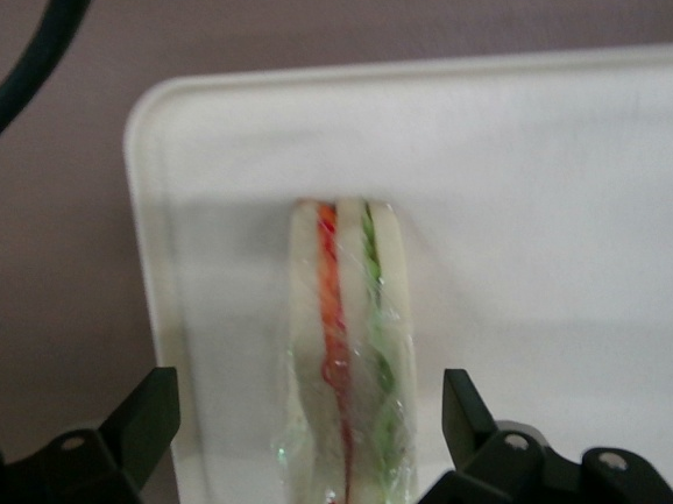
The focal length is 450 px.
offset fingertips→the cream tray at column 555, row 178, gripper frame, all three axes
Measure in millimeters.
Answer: Looks like 108 mm right, 68 mm up and 55 mm forward.
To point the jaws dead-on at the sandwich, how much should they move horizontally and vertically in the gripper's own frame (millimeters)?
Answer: Needs 13 mm right and 6 mm up to point at the sandwich.
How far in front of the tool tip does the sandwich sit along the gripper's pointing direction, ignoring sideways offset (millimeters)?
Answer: The sandwich: 6 mm.
